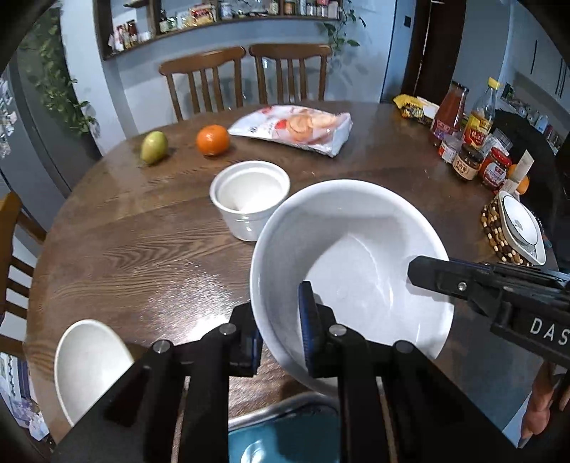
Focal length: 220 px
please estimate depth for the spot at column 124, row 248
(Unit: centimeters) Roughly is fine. 25 cm
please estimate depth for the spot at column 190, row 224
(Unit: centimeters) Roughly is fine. 27 cm
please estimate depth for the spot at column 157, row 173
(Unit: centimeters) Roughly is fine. 35 cm
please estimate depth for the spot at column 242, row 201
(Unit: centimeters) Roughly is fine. 26 cm
